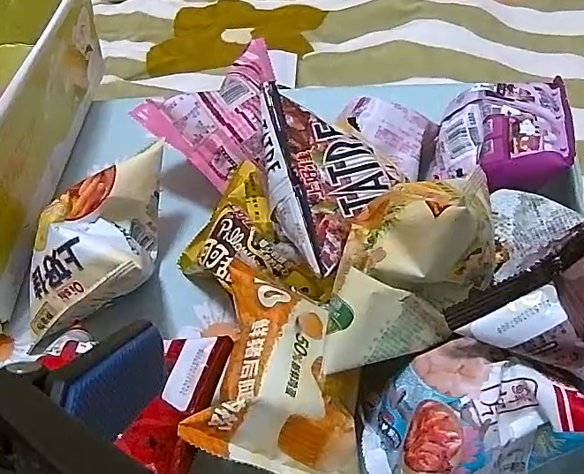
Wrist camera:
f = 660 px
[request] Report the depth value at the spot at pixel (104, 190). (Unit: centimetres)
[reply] About 41.7 centimetres.
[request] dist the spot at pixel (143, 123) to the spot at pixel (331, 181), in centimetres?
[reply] Straight line: 16.4 centimetres.
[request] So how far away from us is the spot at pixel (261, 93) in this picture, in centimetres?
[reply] 39.7 centimetres, roughly.
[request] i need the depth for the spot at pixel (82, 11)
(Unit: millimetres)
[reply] Estimated at 520 millimetres.
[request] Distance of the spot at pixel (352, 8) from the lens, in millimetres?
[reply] The camera is 956 millimetres from the spot at pixel (352, 8).
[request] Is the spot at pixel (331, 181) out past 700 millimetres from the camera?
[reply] No.
